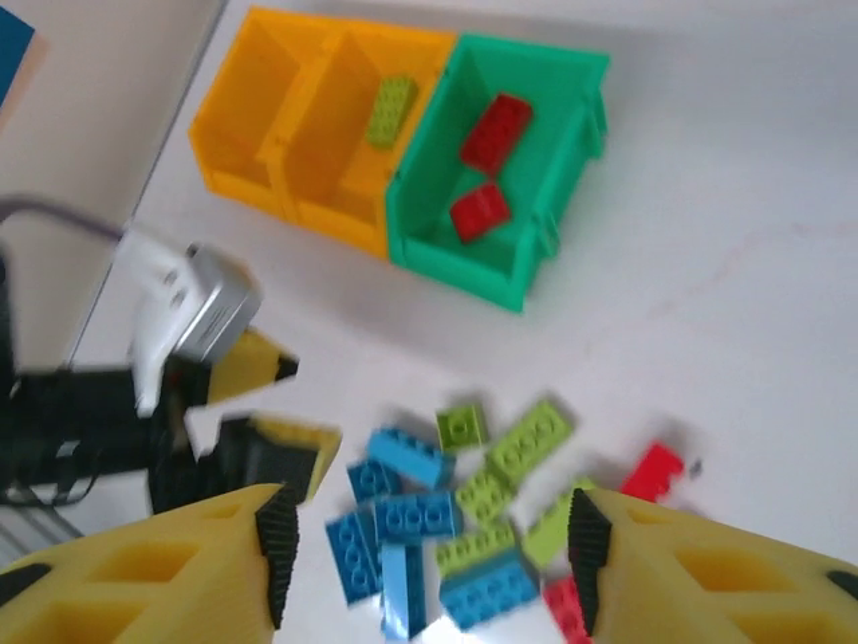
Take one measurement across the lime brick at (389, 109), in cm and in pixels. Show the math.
Physical size ≈ 7.1 cm
Edges: (376, 148), (403, 74)
Apparent size = √((403 − 376)² + (148 − 74)²) = 79 px
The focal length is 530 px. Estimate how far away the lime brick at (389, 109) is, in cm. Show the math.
Depth = focal length × physical size / apparent size = 530 × 7.1 / 79 = 47.6 cm
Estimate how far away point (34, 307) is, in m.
0.641
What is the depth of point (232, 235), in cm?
55.8
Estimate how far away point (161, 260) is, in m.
0.252
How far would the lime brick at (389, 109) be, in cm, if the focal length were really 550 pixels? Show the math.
Depth = focal length × physical size / apparent size = 550 × 7.1 / 79 = 49.4 cm
